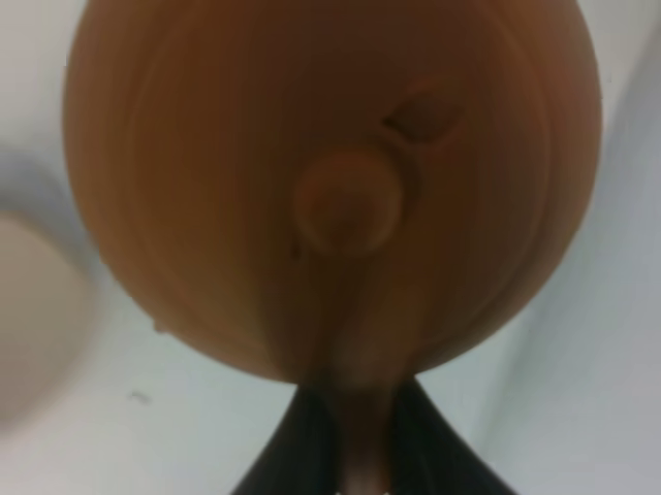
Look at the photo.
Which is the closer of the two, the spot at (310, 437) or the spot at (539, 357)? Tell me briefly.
The spot at (310, 437) is nearer.
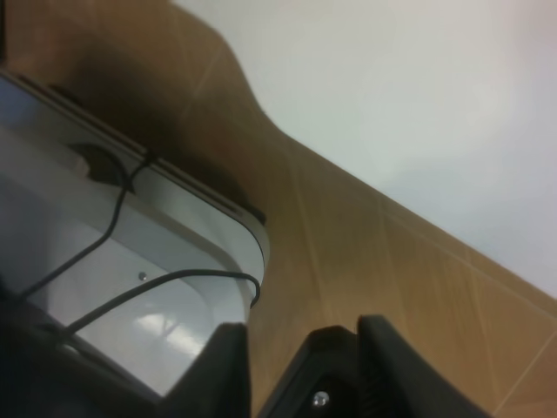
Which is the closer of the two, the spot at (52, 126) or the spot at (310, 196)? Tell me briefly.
The spot at (52, 126) is nearer.
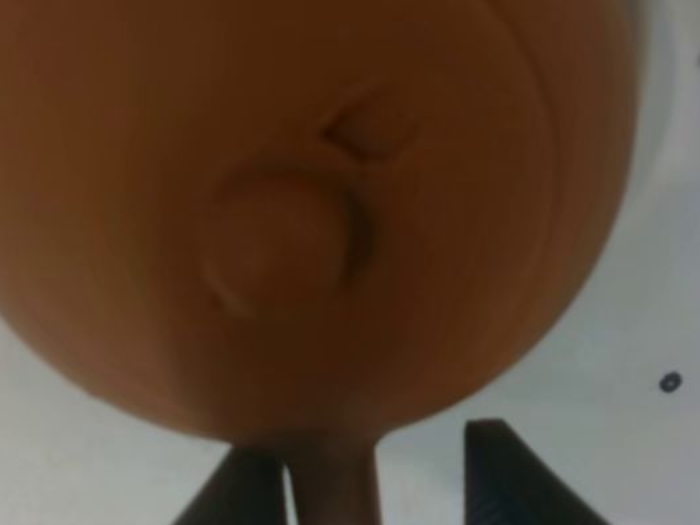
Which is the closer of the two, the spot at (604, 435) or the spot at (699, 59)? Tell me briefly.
The spot at (699, 59) is nearer.
